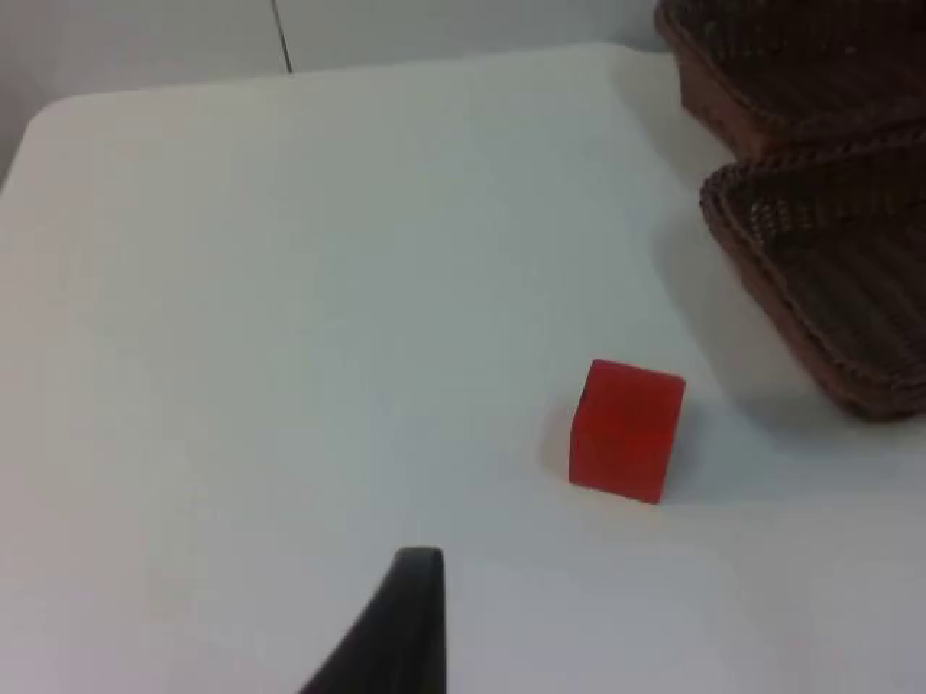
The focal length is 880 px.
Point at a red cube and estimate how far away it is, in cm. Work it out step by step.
Location: (625, 420)
Endpoints: (609, 491), (637, 368)
Apparent size = sqrt((637 - 609)**2 + (491 - 368)**2) = 126 px
Actual size ~ 6.6 cm
Depth = focal length * actual size / apparent size = 880 * 6.6 / 126 = 46.1 cm
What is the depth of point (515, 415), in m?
0.507
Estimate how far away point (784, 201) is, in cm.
55.2
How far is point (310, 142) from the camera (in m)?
0.693
